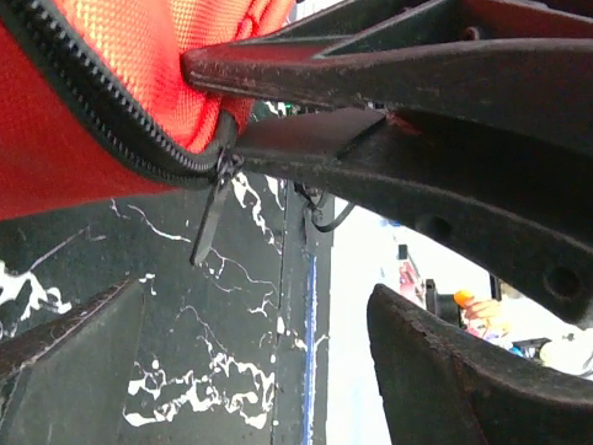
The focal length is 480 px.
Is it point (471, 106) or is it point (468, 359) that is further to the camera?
point (471, 106)

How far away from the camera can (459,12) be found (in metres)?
0.142

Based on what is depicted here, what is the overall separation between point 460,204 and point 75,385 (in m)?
0.101

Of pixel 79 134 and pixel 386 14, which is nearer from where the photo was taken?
pixel 79 134

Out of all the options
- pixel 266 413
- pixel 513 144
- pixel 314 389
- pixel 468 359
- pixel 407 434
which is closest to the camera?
pixel 468 359

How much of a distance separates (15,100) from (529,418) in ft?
0.317

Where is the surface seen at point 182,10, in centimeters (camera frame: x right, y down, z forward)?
(-3.2, -6.0, 13.4)

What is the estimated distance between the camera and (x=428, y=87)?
0.384 ft

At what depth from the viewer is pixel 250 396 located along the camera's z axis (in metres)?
0.318

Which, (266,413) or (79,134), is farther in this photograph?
(266,413)

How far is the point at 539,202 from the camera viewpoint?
126 mm

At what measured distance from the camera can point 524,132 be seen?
11.1 cm

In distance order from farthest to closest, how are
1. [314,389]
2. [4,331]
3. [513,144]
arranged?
1. [314,389]
2. [4,331]
3. [513,144]

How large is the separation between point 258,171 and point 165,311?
0.128m

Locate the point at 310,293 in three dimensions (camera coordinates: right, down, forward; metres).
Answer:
(0.013, 0.066, 0.451)

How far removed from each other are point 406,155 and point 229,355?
201 mm

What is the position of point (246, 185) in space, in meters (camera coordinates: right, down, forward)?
(-0.036, -0.027, 0.346)

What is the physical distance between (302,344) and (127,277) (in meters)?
0.236

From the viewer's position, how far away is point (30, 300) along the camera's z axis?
0.165m

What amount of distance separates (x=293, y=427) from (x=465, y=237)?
0.307 metres

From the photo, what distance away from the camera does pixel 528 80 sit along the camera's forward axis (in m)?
0.106

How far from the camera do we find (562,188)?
4.96 inches

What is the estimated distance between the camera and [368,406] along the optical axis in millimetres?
618
